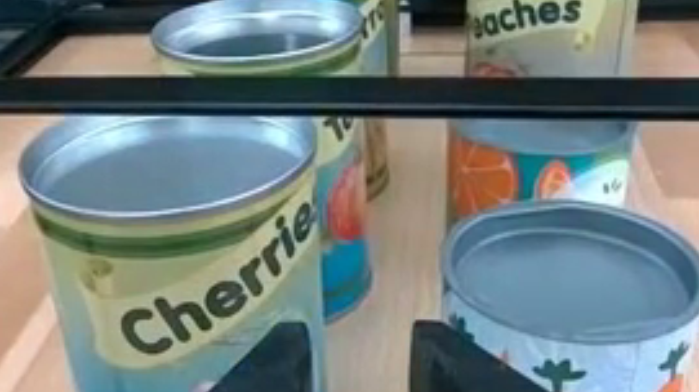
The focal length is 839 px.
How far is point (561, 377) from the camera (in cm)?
20.6
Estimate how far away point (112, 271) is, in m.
0.18
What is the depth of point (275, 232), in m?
0.18
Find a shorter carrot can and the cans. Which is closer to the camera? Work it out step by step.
Shorter carrot can: pixel (578, 333), depth ≈ 20.3 cm
Cans: pixel (555, 32), depth ≈ 31.2 cm
Comparison: 20.3 < 31.2
Closer to the camera: shorter carrot can
